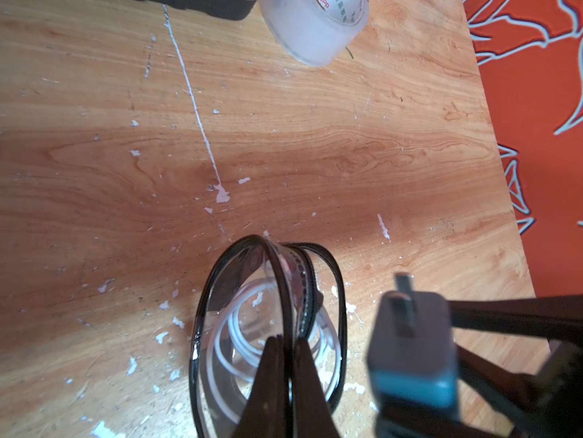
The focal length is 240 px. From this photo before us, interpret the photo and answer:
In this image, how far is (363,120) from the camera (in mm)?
271

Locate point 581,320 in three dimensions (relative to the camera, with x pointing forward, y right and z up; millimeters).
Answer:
(88, 104, -34)

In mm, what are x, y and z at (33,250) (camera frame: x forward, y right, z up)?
(125, -131, -15)

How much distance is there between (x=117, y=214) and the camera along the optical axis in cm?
14.5

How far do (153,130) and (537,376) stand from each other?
236 mm

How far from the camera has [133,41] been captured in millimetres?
160

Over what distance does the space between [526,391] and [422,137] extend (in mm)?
290

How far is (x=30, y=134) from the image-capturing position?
129 millimetres

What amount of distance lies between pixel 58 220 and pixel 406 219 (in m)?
0.302

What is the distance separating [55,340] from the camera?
125 millimetres

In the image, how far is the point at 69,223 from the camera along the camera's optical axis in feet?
0.438

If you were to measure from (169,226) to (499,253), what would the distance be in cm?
48.6

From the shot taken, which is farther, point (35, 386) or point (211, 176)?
point (211, 176)

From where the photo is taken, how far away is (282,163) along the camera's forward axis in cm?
20.9

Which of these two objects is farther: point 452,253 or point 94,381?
point 452,253

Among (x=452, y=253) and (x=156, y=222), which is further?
(x=452, y=253)

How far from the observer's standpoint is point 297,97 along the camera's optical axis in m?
0.226

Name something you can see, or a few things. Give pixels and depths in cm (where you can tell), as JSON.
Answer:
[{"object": "tape roll", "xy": [313, 37], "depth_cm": 21.1}, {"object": "open pouch", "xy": [230, 287]}]
